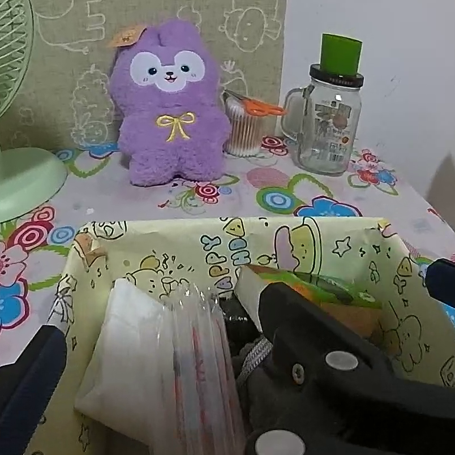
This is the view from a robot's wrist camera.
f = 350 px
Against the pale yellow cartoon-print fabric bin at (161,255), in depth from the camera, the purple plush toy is farther.
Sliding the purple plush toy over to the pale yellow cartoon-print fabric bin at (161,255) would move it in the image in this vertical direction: down.
